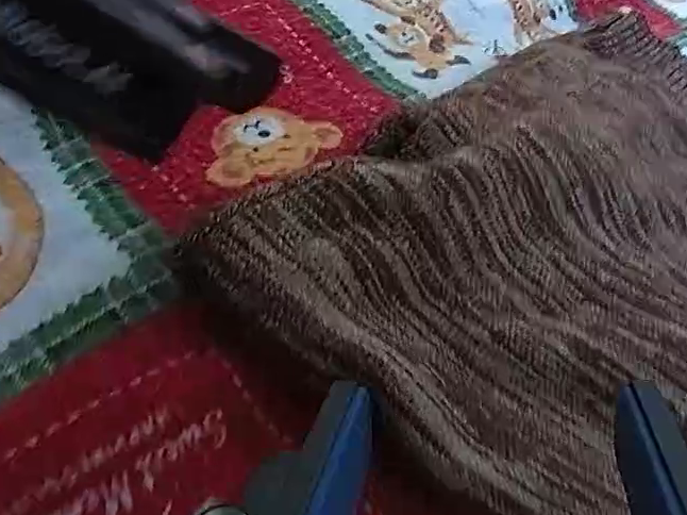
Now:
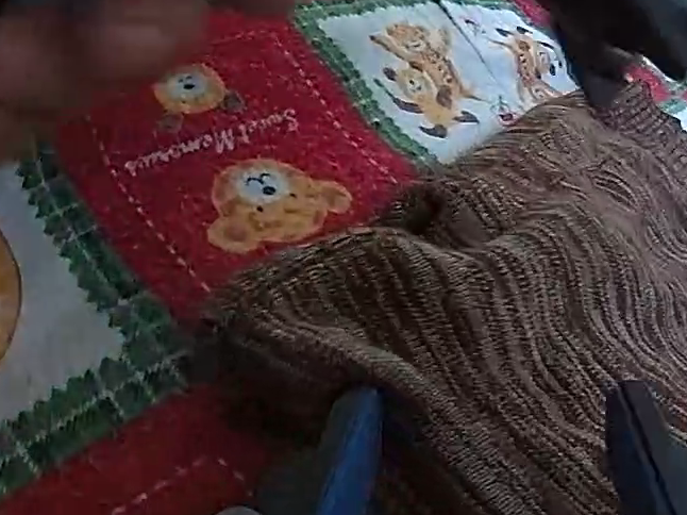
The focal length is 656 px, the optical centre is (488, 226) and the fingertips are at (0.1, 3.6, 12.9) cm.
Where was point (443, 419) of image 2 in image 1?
[406, 304]
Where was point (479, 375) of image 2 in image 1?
[446, 278]
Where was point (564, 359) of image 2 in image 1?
[533, 260]
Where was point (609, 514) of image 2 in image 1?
[593, 403]
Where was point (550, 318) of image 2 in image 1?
[515, 222]
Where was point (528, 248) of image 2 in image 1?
[487, 159]
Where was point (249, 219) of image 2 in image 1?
[245, 158]
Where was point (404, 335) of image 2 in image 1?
[376, 244]
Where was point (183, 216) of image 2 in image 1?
[185, 160]
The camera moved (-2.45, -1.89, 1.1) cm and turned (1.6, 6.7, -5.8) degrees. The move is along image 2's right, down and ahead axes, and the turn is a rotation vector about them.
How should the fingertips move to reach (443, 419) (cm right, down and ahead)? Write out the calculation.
Same point in image 1: (406, 304)
Lens distortion: small
Without the rotation = (406, 304) rotated by (-1.6, -6.7, 5.8) degrees = (318, 312)
Parallax in x = 318 - 443 = -125 px
Pixels from centre = 318 - 488 = -170 px
Depth = (focal length × move right - pixels from centre × move ahead) / parallax = (656 × (-2.45) - (-170) × 1.1) / (-125) = (-1607.2 - (-187)) / (-125) = -1420.2 / (-125) = 11.4 cm
Right of the camera = (x - centre x) × depth / focal length = (443 - 488) × 11.4 / 656 = -0.8 cm
Down from the camera = (y - centre y) × depth / focal length = (419 - 226) × 11.4 / 656 = 3.4 cm
Offset = (right, down, depth) - fingertips = (-0.8, 3.4, 11.4) - (0.1, 3.6, 12.9) = (-0.9, -0.2, -1.5) cm
Between the fingers? yes
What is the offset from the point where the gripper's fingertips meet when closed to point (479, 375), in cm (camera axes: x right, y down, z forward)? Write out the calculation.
Same point in image 1: (446, 278)
Lens distortion: small
Without the rotation = (446, 278) rotated by (-1.6, -6.7, 5.8) degrees = (362, 289)
Parallax in x = 362 - 479 = -117 px
Pixels from centre = 362 - 488 = -126 px
Depth = (focal length × move right - pixels from centre × move ahead) / parallax = (656 × (-2.45) - (-126) × 1.1) / (-117) = (-1607.2 - (-138.6)) / (-117) = -1468.6 / (-117) = 12.6 cm
Right of the camera = (x - centre x) × depth / focal length = (479 - 488) × 12.6 / 656 = -0.2 cm
Down from the camera = (y - centre y) × depth / focal length = (375 - 226) × 12.6 / 656 = 2.9 cm
Offset = (right, down, depth) - fingertips = (-0.2, 2.9, 12.6) - (0.1, 3.6, 12.9) = (-0.3, -0.7, -0.3) cm
Between the fingers? yes
